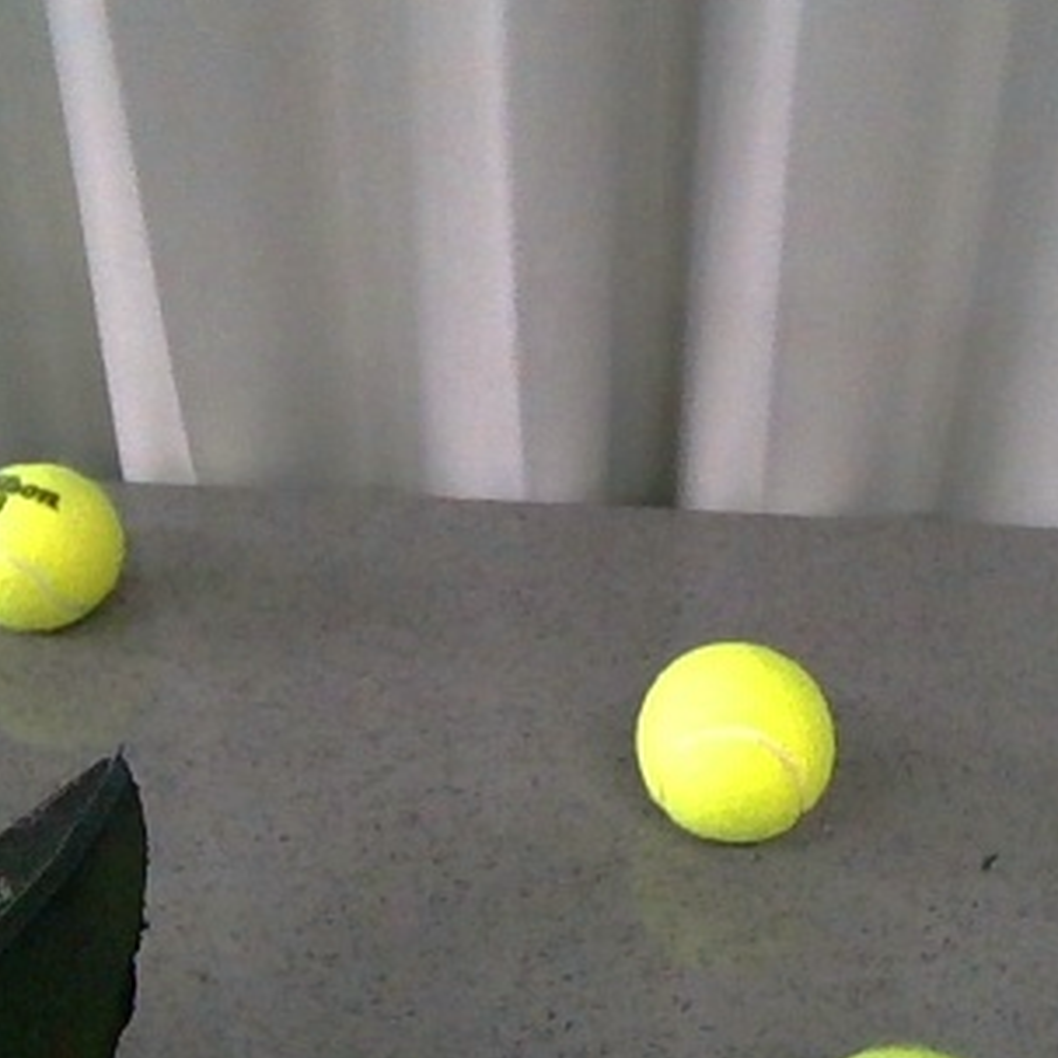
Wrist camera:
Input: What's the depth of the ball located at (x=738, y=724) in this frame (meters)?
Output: approx. 0.455 m
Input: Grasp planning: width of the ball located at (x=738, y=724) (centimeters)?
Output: approx. 6.6 cm
